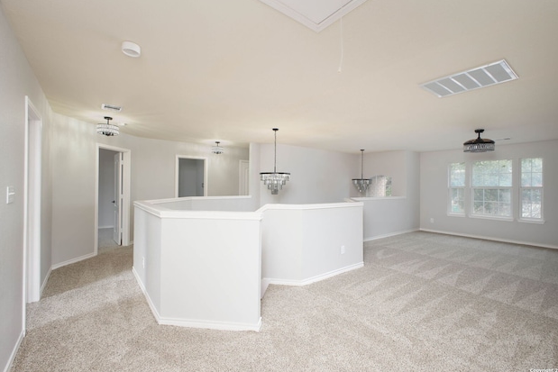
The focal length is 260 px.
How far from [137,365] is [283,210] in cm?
217

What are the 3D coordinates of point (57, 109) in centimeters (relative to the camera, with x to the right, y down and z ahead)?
(-325, -112, 382)

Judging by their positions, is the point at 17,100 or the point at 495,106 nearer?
the point at 17,100

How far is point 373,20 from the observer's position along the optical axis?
1637mm

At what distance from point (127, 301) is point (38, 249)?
1.20 m

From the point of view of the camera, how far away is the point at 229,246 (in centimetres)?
240

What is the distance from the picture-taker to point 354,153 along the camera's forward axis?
841 cm

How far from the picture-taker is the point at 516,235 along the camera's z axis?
6.08 metres

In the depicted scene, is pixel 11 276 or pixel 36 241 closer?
pixel 11 276

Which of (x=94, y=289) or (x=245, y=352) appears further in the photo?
(x=94, y=289)

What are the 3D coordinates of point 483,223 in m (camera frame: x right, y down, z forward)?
(5.18, 0.96, 6.57)

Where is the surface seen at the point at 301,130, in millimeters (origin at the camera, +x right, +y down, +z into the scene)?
(427, -1059, 4933)

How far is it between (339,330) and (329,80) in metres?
2.39

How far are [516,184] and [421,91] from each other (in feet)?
17.0

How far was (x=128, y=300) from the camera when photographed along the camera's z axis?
2.95 metres

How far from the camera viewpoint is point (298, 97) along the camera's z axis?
3.12 m

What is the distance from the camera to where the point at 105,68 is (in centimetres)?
241

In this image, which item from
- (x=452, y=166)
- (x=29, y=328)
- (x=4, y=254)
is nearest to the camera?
(x=4, y=254)

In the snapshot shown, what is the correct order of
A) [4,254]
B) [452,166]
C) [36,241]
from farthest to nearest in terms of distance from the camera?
[452,166]
[36,241]
[4,254]

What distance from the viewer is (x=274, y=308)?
9.12 ft

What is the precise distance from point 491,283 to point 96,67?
5344 mm

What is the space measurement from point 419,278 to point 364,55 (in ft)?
10.3

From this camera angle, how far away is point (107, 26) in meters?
1.76
